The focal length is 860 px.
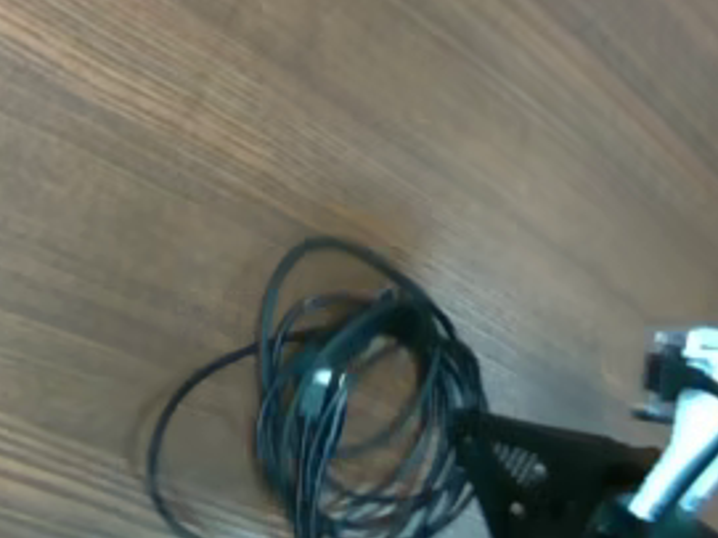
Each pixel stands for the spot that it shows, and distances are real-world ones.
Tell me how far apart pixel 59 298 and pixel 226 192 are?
8.1 cm

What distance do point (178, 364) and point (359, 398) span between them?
97 millimetres

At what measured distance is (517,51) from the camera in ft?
1.458

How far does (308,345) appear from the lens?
383 millimetres

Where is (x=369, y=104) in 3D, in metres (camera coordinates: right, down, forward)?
(0.004, -0.073, 0.394)

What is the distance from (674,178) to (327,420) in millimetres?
275

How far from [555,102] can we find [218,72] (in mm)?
195

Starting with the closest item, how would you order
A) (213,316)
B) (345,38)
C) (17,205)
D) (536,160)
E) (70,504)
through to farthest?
(17,205), (70,504), (213,316), (345,38), (536,160)

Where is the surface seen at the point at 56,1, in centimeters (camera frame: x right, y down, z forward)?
(-10.8, -9.6, 30.6)

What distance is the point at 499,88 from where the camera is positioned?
1.443 ft

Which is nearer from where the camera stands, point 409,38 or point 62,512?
point 62,512

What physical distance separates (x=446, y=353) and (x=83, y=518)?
0.193 meters

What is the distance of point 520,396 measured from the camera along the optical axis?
1.556ft

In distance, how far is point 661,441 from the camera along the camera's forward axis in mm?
553

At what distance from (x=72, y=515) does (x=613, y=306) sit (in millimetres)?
327

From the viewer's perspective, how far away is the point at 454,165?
427 millimetres

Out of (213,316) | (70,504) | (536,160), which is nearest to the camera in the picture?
(70,504)

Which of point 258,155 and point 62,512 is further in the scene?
point 258,155

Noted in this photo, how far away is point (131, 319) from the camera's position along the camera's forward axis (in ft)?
1.092

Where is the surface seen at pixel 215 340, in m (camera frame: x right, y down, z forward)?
(-0.060, 0.030, 0.357)

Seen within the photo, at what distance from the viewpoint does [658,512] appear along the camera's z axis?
33.3 centimetres

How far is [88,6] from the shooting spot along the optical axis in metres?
0.312

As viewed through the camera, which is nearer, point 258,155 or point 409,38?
point 258,155
